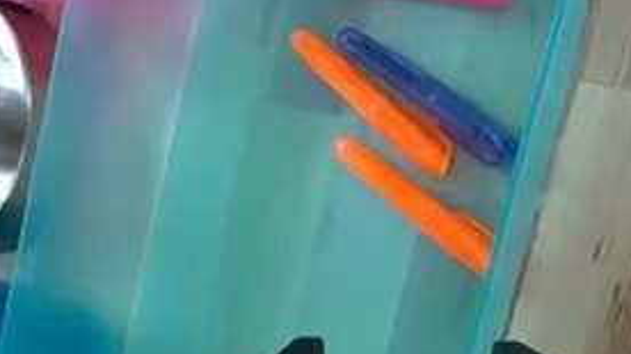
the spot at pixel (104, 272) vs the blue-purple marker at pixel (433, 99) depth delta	5.8 cm
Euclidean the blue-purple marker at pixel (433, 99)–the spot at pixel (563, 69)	5.5 cm
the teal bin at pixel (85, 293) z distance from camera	32.8 cm
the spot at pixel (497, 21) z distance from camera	27.7 cm
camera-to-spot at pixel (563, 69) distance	23.8 cm
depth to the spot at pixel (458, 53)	28.4 cm
